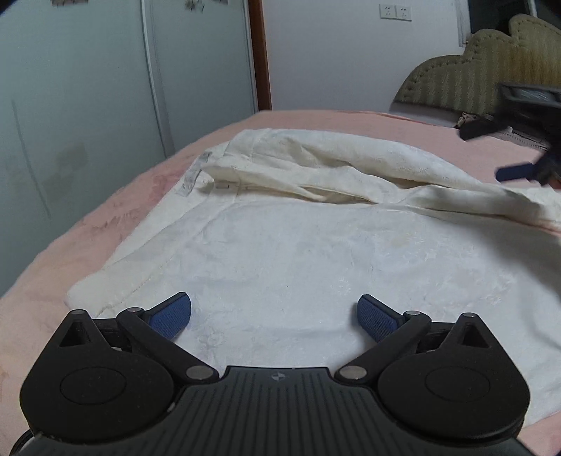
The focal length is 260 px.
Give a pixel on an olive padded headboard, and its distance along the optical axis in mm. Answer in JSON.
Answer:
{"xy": [473, 81], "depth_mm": 887}

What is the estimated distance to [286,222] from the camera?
21.0 cm

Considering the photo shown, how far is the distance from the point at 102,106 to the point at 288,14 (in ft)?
3.909

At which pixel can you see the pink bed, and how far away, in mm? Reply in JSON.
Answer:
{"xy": [88, 228], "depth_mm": 224}

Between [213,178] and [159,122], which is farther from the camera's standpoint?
[159,122]

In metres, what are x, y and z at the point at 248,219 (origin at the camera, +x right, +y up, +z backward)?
(-0.024, 0.014, -0.216)

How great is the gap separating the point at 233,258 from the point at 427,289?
132 millimetres

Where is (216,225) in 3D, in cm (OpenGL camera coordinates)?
(-4.9, 0.9, -20.8)

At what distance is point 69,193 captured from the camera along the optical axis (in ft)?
1.570

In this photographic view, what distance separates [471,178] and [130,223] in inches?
14.15

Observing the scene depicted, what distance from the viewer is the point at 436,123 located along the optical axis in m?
1.141

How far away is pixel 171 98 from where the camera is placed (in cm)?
77.1

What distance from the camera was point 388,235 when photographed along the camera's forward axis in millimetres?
191

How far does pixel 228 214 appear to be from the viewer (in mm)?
223

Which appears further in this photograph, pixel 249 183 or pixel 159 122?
pixel 159 122

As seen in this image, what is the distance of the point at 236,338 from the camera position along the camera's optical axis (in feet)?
0.400

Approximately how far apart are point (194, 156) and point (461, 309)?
382 millimetres

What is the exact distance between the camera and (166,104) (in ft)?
2.463

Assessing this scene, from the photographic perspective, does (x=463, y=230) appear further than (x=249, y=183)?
No
